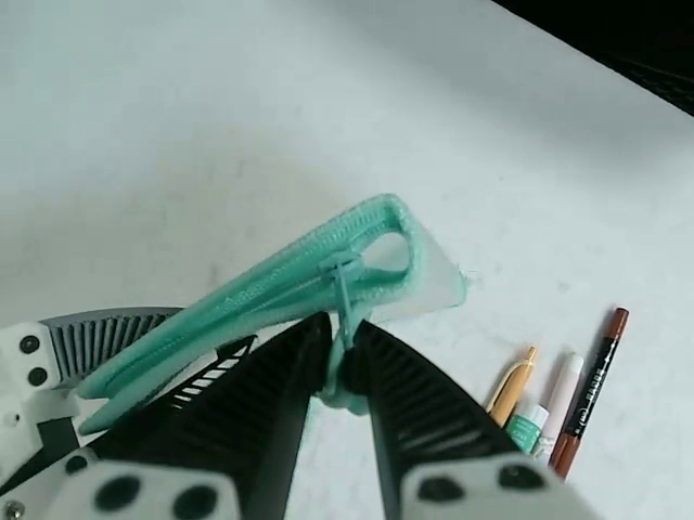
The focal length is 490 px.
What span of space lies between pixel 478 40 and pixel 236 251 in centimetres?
26.7

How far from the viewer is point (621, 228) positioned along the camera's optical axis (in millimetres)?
379

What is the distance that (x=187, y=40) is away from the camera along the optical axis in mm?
388

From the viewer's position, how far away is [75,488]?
74 mm

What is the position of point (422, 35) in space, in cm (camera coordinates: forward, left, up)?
(40.9, -5.4, 18.8)

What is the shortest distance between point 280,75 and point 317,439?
27.5cm

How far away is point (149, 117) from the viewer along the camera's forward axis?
369mm

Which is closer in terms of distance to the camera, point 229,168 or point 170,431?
point 170,431

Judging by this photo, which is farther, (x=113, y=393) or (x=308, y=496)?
(x=308, y=496)

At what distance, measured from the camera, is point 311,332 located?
13.3 cm

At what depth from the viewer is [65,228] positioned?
34.2cm

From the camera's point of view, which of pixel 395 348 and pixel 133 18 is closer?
pixel 395 348

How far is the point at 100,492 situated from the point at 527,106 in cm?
40.4

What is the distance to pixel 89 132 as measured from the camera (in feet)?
1.185

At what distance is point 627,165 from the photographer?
0.394m

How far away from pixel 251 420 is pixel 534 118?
373mm

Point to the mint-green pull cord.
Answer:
(345, 284)

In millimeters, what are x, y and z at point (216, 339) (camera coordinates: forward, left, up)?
(165, 48, -27)
